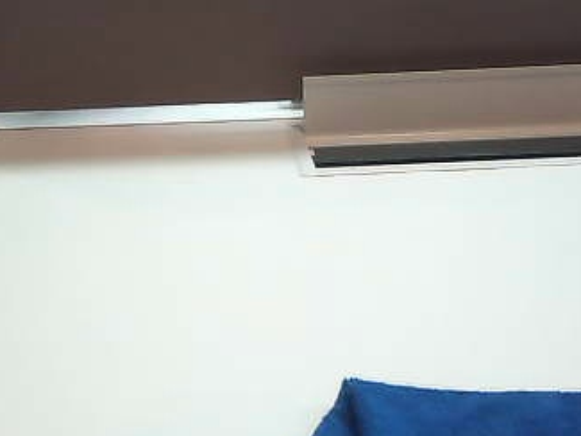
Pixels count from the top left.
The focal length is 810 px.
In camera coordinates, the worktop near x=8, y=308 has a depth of 486 millimeters.
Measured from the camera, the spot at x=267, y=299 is 494 millimeters away.
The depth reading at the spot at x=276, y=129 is 808 millimeters.
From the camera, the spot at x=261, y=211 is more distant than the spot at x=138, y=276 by 95 millimeters.
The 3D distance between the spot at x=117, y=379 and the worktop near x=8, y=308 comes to 109 millimeters.
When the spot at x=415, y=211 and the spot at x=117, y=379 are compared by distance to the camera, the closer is the spot at x=117, y=379.
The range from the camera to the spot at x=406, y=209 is 618 millimeters.
